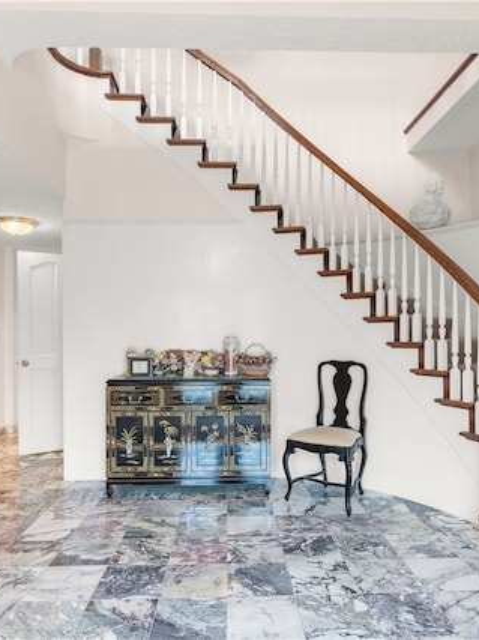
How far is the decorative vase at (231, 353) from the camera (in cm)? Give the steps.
Opposite edges: (230, 335), (232, 376)
True span ≈ 34.9 cm
Span in the image = sqrt((232 - 230)^2 + (376 - 335)^2) = 41 px
Focal length ≈ 480 px
Depth = focal length * true span / span in the image = 480 * 34.9 / 41 = 408.6 cm
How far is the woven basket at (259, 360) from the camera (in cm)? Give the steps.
Opposite edges: (237, 360), (275, 360)
True span ≈ 31.5 cm
Span in the image = 275 - 237 = 38 px
Depth = focal length * true span / span in the image = 480 * 31.5 / 38 = 397.9 cm
